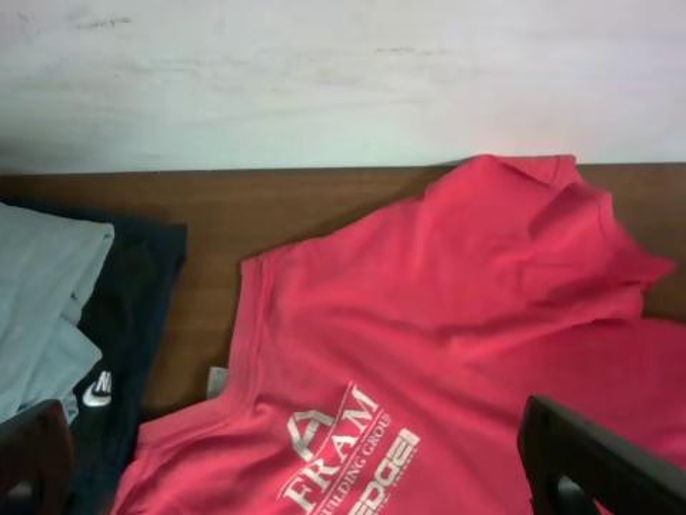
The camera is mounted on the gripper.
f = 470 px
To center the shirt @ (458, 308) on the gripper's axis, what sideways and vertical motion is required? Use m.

The alignment correction needed for the shirt @ (458, 308) in the gripper's frame is 0.137 metres to the right and 0.140 metres down.

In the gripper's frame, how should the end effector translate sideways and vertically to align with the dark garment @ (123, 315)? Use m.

The sideways and vertical offset from the gripper's axis to the dark garment @ (123, 315) is 0.128 metres to the left and 0.116 metres down.

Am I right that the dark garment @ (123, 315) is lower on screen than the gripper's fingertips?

No.

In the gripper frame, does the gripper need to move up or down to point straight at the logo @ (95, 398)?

To aim directly at the logo @ (95, 398), the end effector must shift, in its own frame, down.

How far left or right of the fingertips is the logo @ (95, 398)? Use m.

To be in line with the logo @ (95, 398), the fingertips should slide 0.140 metres to the left.

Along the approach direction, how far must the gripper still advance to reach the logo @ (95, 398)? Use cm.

The fingertips would draw level with the logo @ (95, 398) after a forward move of 17.4 centimetres.

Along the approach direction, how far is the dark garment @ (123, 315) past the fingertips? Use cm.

The remaining forward travel before the fingers are even with the dark garment @ (123, 315) is 21.7 centimetres.

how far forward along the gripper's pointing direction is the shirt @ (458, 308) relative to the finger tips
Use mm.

The fingertips would draw level with the shirt @ (458, 308) after a forward move of 265 millimetres.

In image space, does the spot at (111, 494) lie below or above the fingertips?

In the image, the spot at (111, 494) is below the fingertips.

